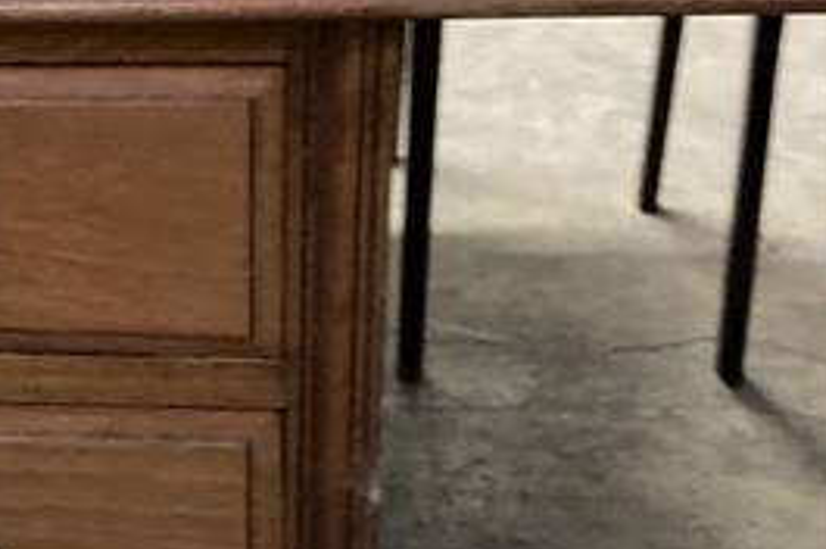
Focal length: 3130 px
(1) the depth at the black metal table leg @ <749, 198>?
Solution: Roughly 75.1 in from the viewpoint.
